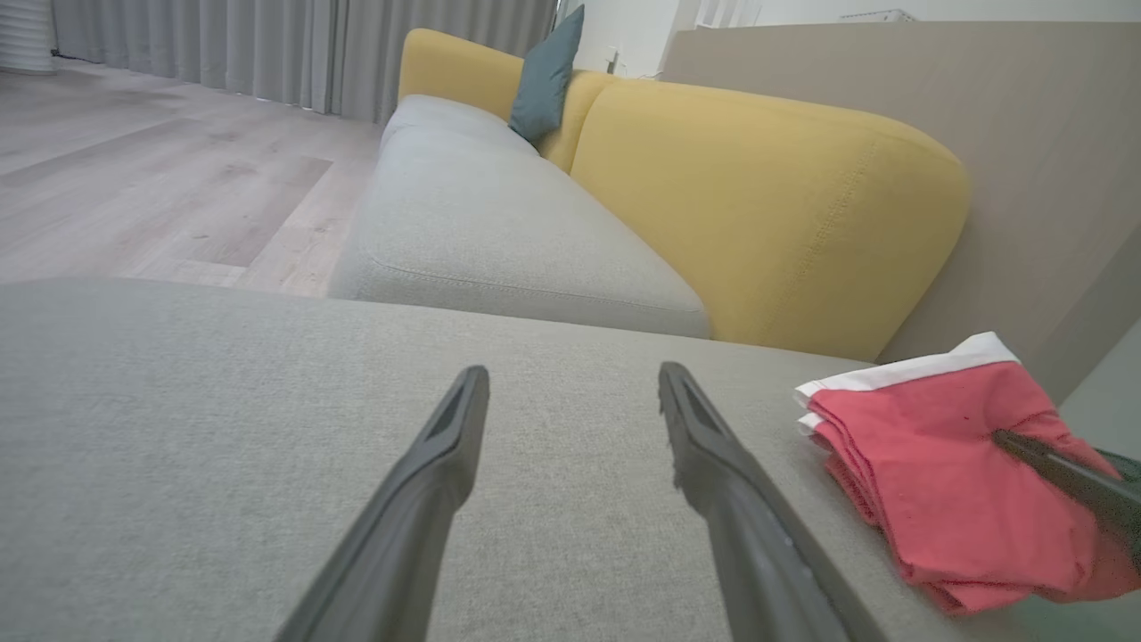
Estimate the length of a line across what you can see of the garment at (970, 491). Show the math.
Real size ≈ 15.5 cm
Edge pixels: (933, 355), (1002, 604)
Apparent size = √((1002 − 933)² + (604 − 355)²) = 258 px
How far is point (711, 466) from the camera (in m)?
0.075
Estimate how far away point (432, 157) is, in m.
0.956
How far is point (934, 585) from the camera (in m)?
0.240
